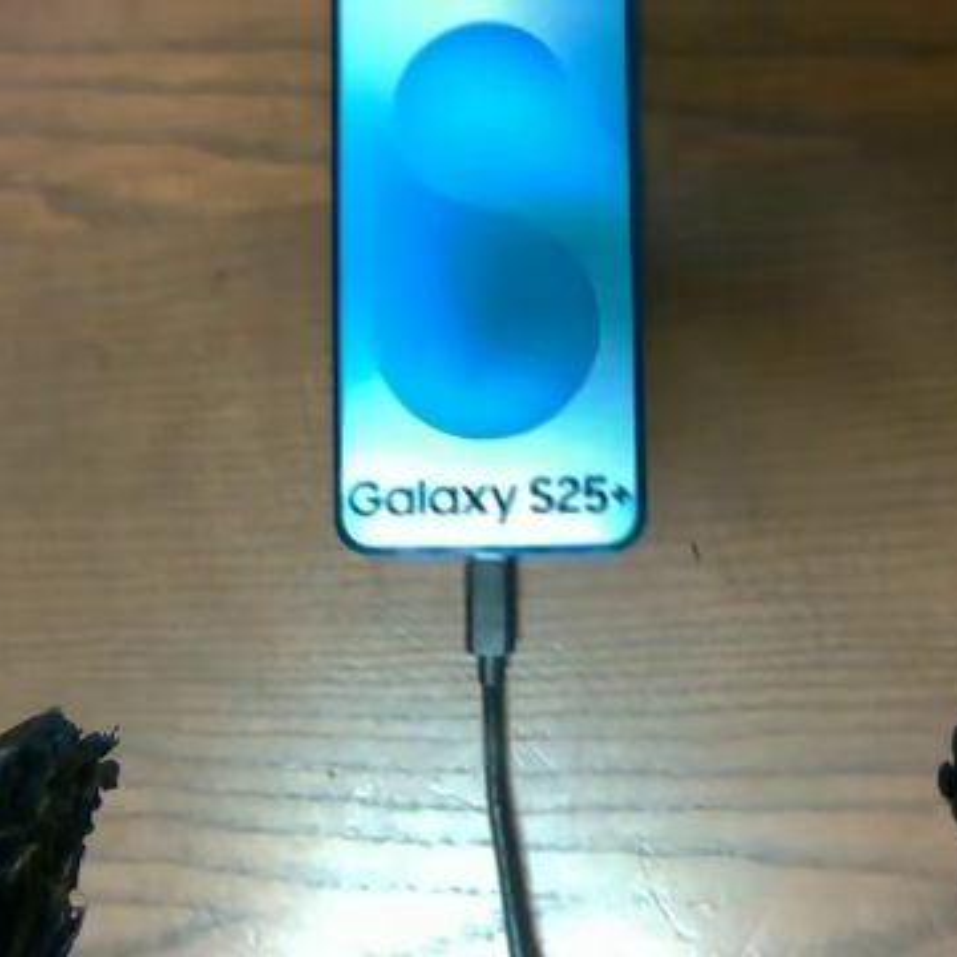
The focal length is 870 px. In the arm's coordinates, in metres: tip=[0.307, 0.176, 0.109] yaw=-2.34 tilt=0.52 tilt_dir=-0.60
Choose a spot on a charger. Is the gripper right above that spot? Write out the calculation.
Charger: pixel (493, 610)
Going straight down, the gripper lands at: (545, 657)
Gap right in the image ≈ -0.013 m
Gap up in the image ≈ 0.012 m
Image right, in the arm's axes = (cos(yaw), sin(yaw)) = (cos(-2.34), sin(-2.34)) = (-0.696, -0.718)
Image up, in the arm's axes = (-sin(yaw), cos(yaw)) = (0.718, -0.696)
Move = gap right * image right + gap up * image up = -0.013 * (-0.696, -0.718) + 0.012 * (0.718, -0.696) = (0.018, 0.001) m
Target = tip + move = (0.307, 0.176) + (0.018, 0.001) = (0.325, 0.177) m
Length of the move = sqrt(0.018^2 + 0.001^2) = 0.018 m
Lined up (within 0.02 m)? 0.018 < 0.02, so yes
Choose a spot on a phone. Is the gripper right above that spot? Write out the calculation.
Phone: pixel (487, 267)
Going straight down, the gripper lands at: (545, 657)
Gap right in the image ≈ -0.013 m
Gap up in the image ≈ 0.094 m
Image right, in the arm's axes = (cos(yaw), sin(yaw)) = (cos(-2.34), sin(-2.34)) = (-0.696, -0.718)
Image up, in the arm's axes = (-sin(yaw), cos(yaw)) = (0.718, -0.696)
Move = gap right * image right + gap up * image up = -0.013 * (-0.696, -0.718) + 0.094 * (0.718, -0.696) = (0.077, -0.056) m
Target = tip + move = (0.307, 0.176) + (0.077, -0.056) = (0.384, 0.120) m
Length of the move = sqrt(0.077^2 + (-0.056)^2) = 0.095 m
Lined up (within 0.02 m)? 0.095 >= 0.02, so no
